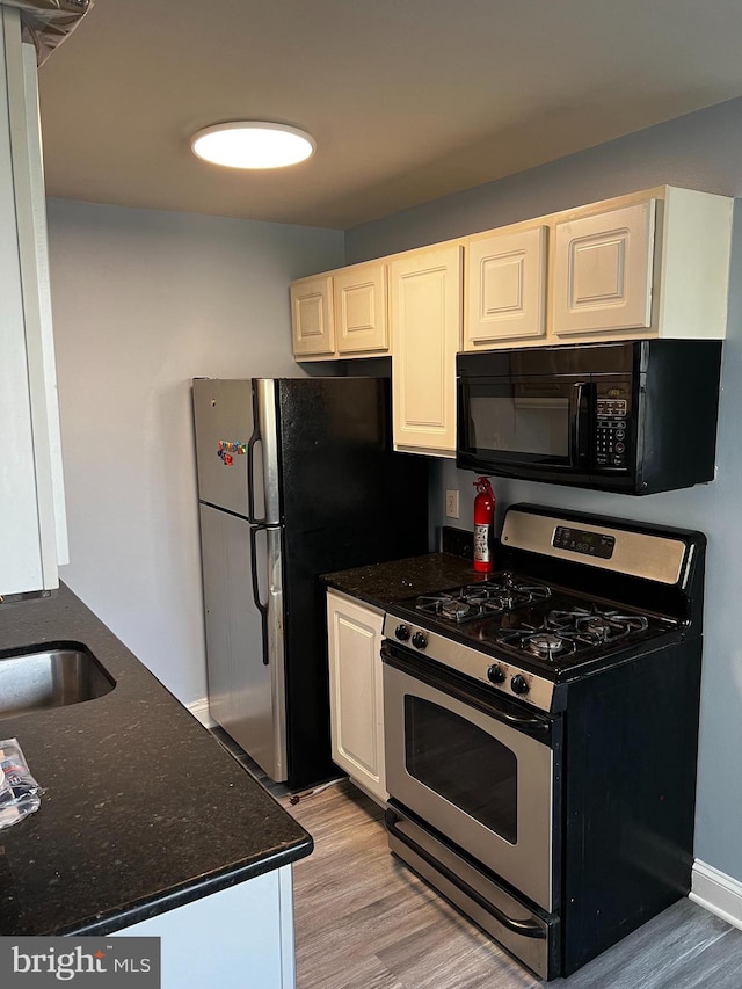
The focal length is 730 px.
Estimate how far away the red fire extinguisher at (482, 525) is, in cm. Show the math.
Opposite edges: (485, 476), (484, 574)
Physical span ≈ 37.1 cm
Apparent span = √((485 - 484)² + (574 - 476)²) = 98 px
Distance = focal length × physical span / apparent span = 730 × 37.1 / 98 = 276.4 cm
